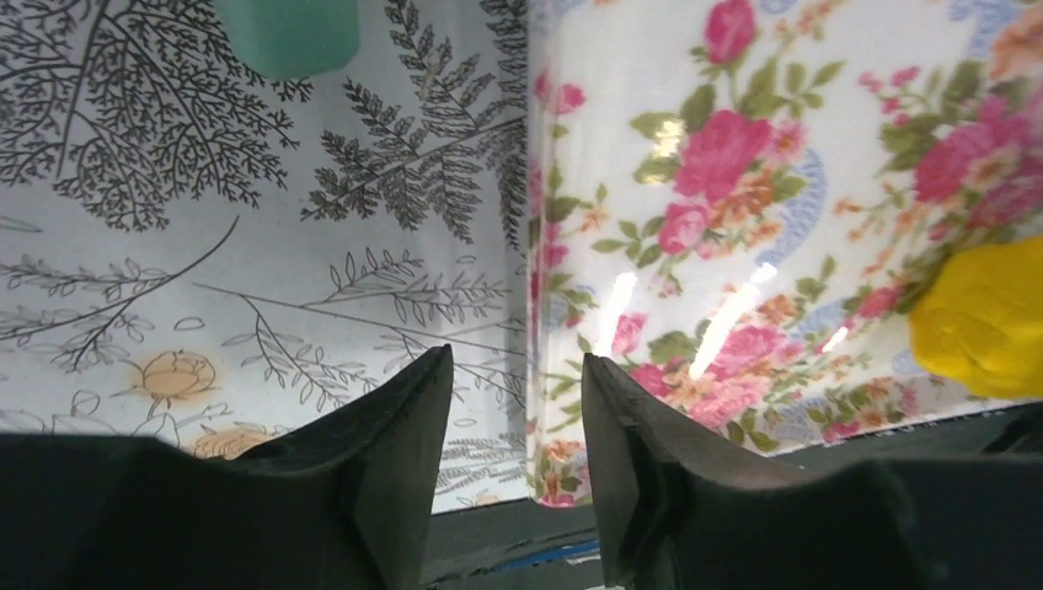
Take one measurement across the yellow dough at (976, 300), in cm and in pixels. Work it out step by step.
Actual size ~ 5.3 cm
Endpoints: (976, 247), (976, 395)
Apparent size = 395 - 247 = 148 px
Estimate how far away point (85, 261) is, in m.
0.12
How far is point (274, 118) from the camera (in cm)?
10.5
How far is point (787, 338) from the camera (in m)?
0.20
